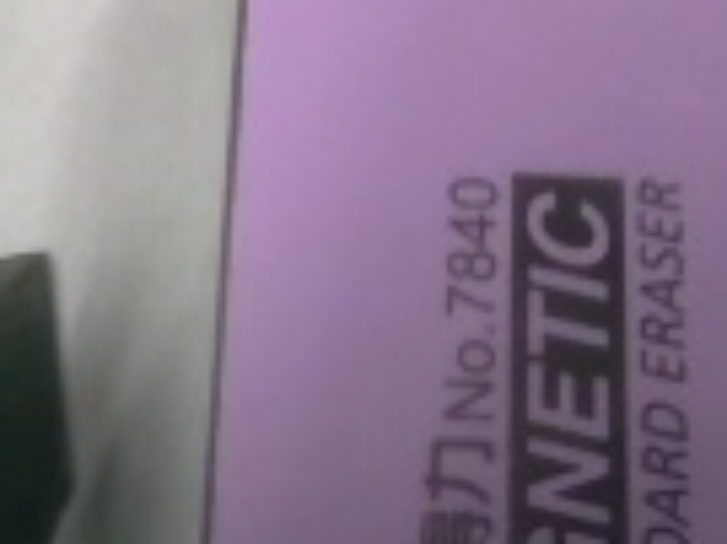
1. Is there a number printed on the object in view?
Yes, the number 7840 is printed on it.
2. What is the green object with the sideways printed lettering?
The object with the sideways lettering is purple rather than green, and its printing indicates that it is a magnetic board eraser.
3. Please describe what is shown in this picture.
The picture is a blurry close-up of a purple surface with dark printed text running sideways, beside a pale grey area with a dark object at the left edge.
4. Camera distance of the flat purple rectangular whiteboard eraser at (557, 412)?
8.7 cm
